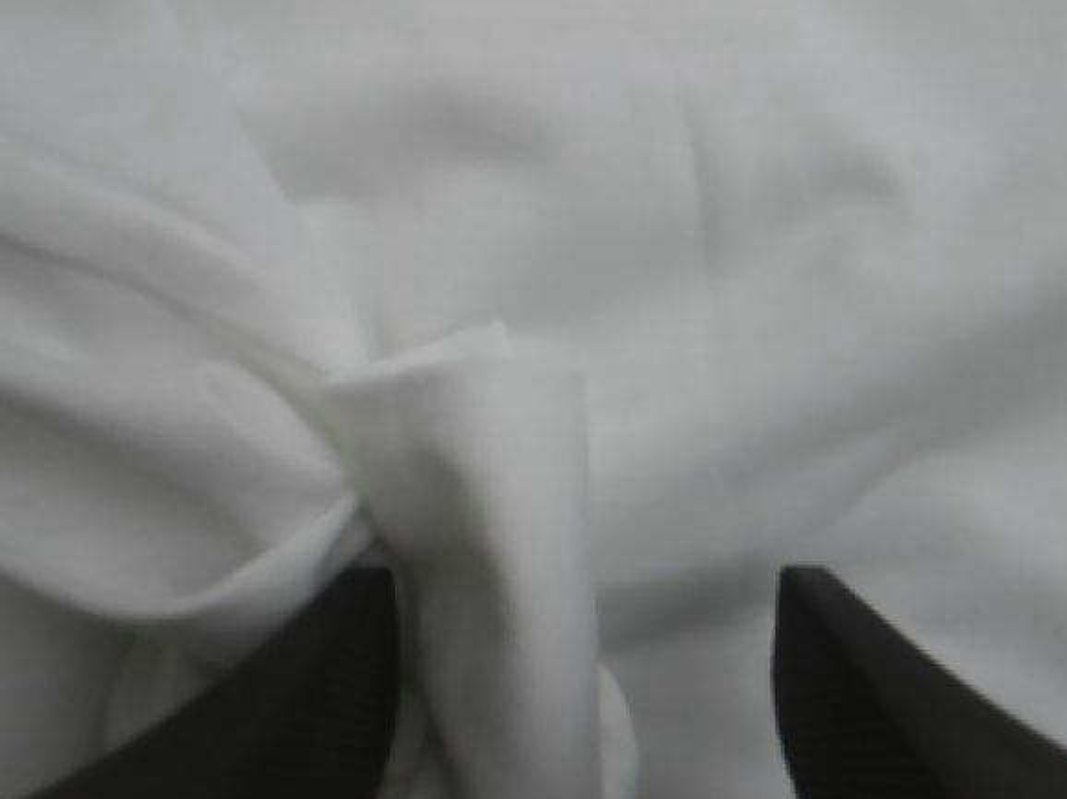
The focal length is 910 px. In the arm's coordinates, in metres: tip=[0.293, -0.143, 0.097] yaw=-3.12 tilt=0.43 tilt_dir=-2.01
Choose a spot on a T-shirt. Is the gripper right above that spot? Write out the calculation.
T-shirt: at (482, 475)
Spot straight below the gripper: (573, 607)
Offset right in the picture ~ -0.015 m
Offset up in the picture ~ 0.021 m
Picture right, in the arm's axes = (cos(yaw), sin(yaw)) = (cos(-3.12), sin(-3.12)) = (-1.000, -0.022)
Picture up, in the arm's axes = (-sin(yaw), cos(yaw)) = (0.022, -1.000)
Move = offset right * picture right + offset up * picture up = -0.015 * (-1.000, -0.022) + 0.021 * (0.022, -1.000) = (0.015, -0.021) m
Target = tip + move = (0.293, -0.143) + (0.015, -0.021) = (0.308, -0.164) m
Length of the move = sqrt(0.015**2 + (-0.021)**2) = 0.026 m
Lined up (within 0.02 m)? 0.026 >= 0.02, so no
